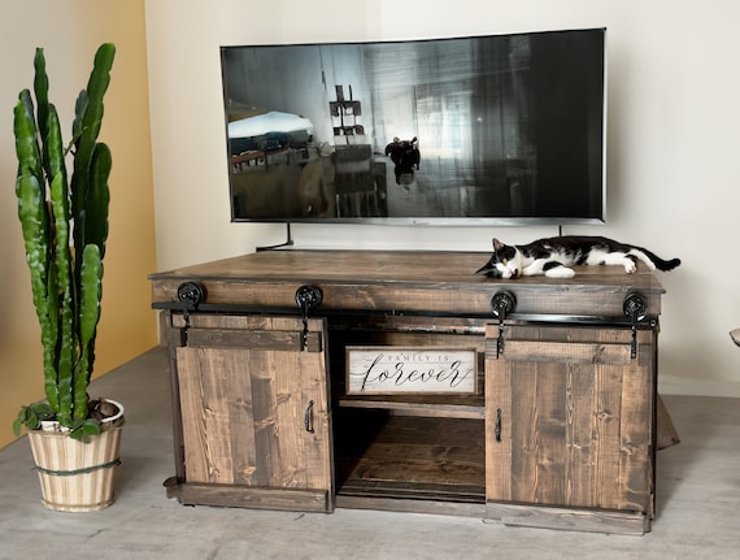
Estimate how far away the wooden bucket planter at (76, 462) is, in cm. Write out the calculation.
Endpoints: (102, 399), (101, 509)
True span ≈ 29.8 cm
Span in pixels = √((102 − 101)² + (509 − 399)²) = 110 px
Focal length ≈ 860 px
Distance = focal length × true span ÷ span in pixels = 860 × 29.8 ÷ 110 = 233.0 cm
